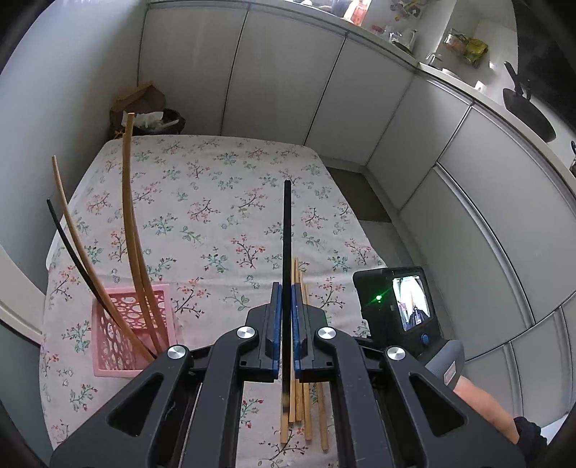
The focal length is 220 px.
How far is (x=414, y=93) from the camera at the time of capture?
76.7 centimetres

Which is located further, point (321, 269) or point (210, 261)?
point (321, 269)

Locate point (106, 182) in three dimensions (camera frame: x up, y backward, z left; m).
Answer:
(0.104, -0.313, 0.352)

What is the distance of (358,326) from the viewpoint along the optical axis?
0.297 m

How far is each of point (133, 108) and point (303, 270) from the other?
75.1cm

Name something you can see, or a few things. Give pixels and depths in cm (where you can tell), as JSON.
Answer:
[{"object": "black chopstick", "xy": [286, 234]}, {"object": "brown paper bag", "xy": [144, 104], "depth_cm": 54.2}, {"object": "flowered tablecloth", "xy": [215, 201], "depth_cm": 37.4}, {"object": "pink perforated holder", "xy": [133, 334]}, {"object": "forearm", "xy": [479, 399]}]

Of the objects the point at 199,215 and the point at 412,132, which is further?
the point at 412,132

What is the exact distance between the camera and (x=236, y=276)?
30.0cm

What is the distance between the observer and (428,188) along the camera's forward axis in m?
0.777

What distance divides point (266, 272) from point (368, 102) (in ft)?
3.169

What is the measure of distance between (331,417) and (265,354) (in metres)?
0.231

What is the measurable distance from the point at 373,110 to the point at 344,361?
1.129 m

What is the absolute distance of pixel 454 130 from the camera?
61.3 cm

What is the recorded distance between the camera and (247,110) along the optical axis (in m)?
0.820

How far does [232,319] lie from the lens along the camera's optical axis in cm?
25.9

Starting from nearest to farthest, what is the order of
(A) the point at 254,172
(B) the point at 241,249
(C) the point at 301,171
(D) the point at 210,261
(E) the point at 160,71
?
1. (D) the point at 210,261
2. (B) the point at 241,249
3. (A) the point at 254,172
4. (C) the point at 301,171
5. (E) the point at 160,71

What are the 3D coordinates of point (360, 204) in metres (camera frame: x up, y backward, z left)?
(0.156, -1.048, -0.355)

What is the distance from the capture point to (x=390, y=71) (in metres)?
0.728
